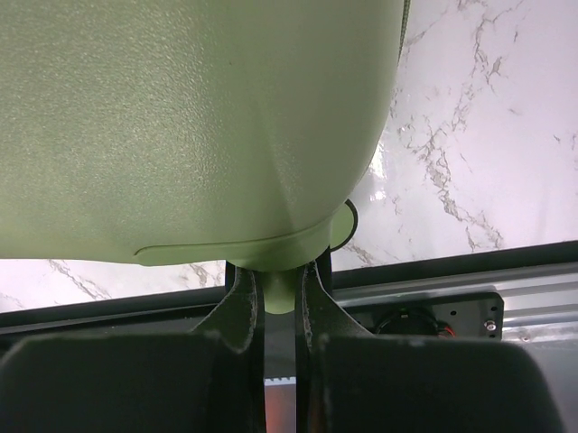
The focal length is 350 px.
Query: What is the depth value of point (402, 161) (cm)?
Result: 30.8 centimeters, roughly.
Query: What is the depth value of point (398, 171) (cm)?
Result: 31.3 centimeters, roughly.
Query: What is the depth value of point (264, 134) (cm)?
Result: 8.5 centimeters, roughly.
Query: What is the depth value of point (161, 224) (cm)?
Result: 10.1 centimeters, roughly.
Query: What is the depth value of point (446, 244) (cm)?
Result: 34.4 centimeters, roughly.
